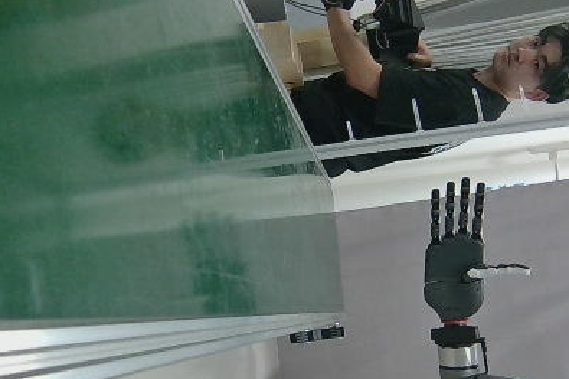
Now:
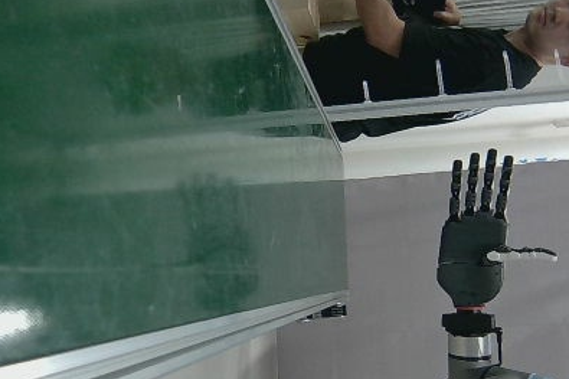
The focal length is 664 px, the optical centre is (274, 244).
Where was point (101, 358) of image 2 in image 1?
[197, 325]
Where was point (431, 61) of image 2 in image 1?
[407, 100]
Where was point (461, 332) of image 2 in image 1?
[449, 343]
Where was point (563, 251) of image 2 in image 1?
[538, 266]
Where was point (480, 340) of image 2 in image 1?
[467, 351]
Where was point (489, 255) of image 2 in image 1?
[469, 273]
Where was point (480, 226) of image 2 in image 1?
[459, 247]
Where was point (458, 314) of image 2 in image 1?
[445, 328]
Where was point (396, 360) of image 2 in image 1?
[393, 378]
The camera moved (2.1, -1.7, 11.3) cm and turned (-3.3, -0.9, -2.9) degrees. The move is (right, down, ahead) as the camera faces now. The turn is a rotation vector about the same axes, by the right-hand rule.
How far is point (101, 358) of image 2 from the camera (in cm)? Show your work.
Match in image 1: (197, 325)
Lens distortion: small
With the camera's turn undone = (197, 325) rotated by (3.3, 0.9, 2.9) degrees = (205, 283)
Shift in x = 205 − 101 = 104 px
Pixels from centre = 205 − 274 = -69 px
Depth = (focal length × move right − pixels from centre × move ahead) ÷ shift = (664 × 2.1 − (-69) × 11.3) ÷ 104 = (1394.4 − (-779.7)) ÷ 104 = 2174.1 ÷ 104 = 20.9 cm
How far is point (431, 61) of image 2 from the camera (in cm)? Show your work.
Match in image 1: (407, 100)
Lens distortion: small
With the camera's turn undone = (407, 100) rotated by (3.3, 0.9, 2.9) degrees = (428, 66)
Shift in y = 66 − 61 = 5 px, too small to triangulate
Depth ≈ 164.9 cm
